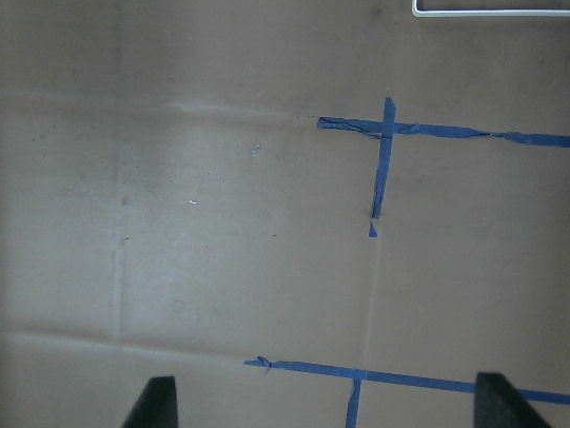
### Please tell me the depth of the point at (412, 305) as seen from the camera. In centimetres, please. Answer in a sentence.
Along the camera's viewing axis, the point at (412, 305) is 46.9 cm out.

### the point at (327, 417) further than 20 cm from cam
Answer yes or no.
Yes

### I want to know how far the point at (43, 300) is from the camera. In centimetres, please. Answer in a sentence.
The depth of the point at (43, 300) is 50.7 cm.

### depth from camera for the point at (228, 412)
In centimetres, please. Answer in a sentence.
From where the picture was taken, the point at (228, 412) is about 50.9 cm away.

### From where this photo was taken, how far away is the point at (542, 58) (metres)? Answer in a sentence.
Along the camera's viewing axis, the point at (542, 58) is 0.418 m out.

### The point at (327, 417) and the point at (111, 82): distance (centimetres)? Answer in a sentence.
The straight-line distance between the point at (327, 417) and the point at (111, 82) is 39.1 cm.

